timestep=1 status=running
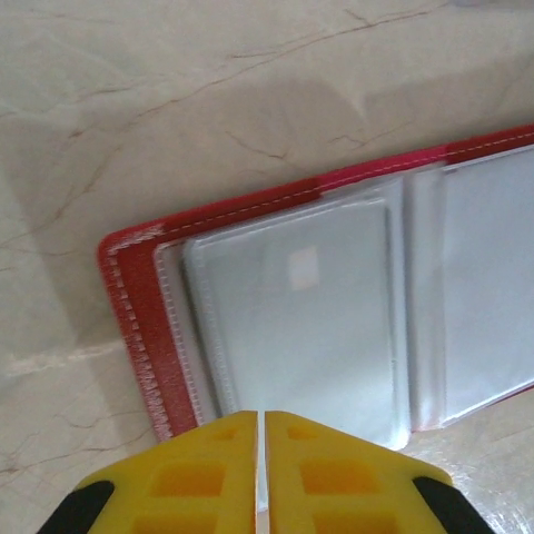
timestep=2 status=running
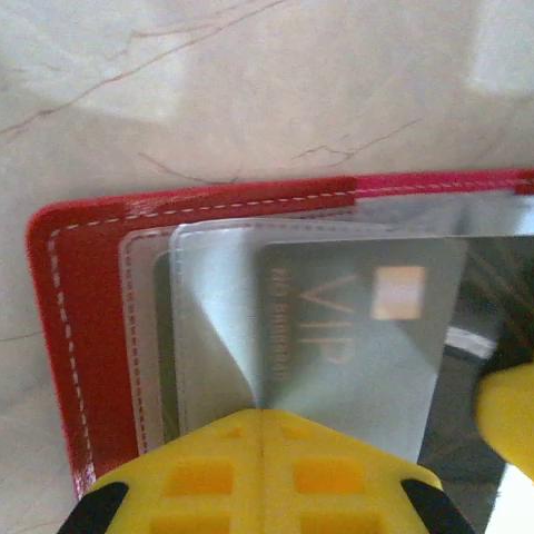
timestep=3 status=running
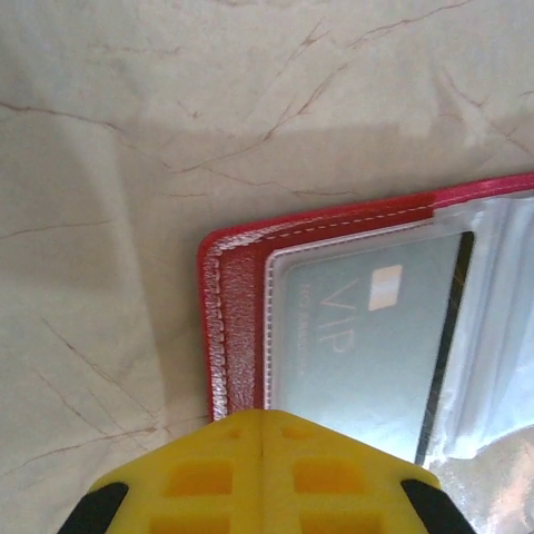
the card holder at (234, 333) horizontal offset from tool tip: 0.006 metres to the left.
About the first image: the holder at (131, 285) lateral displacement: 0.031 metres to the left.
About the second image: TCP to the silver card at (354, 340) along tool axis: 0.007 metres.
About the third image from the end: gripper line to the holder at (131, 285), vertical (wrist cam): 0.023 metres up.
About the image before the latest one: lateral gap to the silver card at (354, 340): 0.019 metres to the right.
